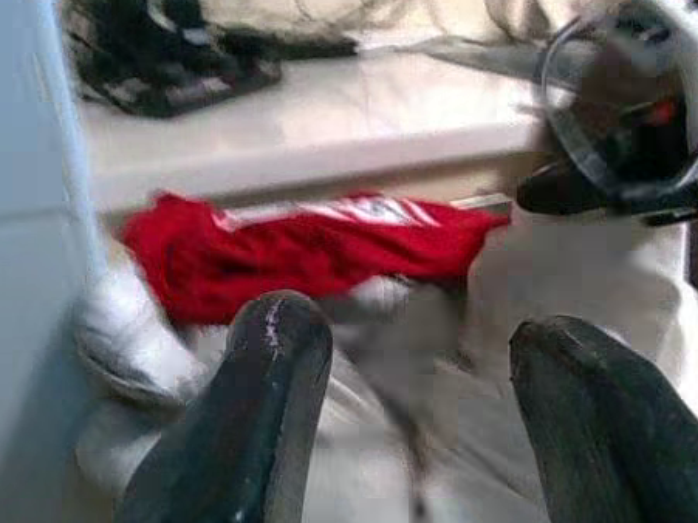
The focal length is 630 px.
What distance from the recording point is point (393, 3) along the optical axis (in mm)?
1072

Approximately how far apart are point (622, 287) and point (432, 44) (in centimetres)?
78.7

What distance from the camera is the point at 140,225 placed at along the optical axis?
14.75 inches

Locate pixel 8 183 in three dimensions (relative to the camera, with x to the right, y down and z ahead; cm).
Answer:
(-15.1, -3.4, 28.1)

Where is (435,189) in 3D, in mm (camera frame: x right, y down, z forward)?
(100, -82, 719)

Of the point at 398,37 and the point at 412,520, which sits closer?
the point at 412,520

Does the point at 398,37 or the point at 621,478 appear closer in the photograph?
the point at 621,478

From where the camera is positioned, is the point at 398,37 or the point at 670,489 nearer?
the point at 670,489

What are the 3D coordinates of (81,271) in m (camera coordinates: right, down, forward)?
(-0.132, 0.005, 0.314)

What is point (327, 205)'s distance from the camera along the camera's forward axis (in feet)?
1.512

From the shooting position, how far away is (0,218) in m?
0.286

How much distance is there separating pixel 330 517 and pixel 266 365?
199mm

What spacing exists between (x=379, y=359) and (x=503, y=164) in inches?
17.52

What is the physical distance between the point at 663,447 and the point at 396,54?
0.922 m

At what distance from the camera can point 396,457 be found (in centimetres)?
27.4

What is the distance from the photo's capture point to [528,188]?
13.86 inches

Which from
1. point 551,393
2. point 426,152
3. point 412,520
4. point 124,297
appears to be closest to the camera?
point 551,393

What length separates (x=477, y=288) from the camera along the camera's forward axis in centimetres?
40.7

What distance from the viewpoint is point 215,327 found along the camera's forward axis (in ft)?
1.179

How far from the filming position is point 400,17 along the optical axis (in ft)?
3.564

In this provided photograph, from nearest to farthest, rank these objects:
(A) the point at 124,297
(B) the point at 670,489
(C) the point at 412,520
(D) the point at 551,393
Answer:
(B) the point at 670,489, (D) the point at 551,393, (C) the point at 412,520, (A) the point at 124,297

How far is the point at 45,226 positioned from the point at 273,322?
24.7 cm

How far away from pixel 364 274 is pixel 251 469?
35.8 centimetres
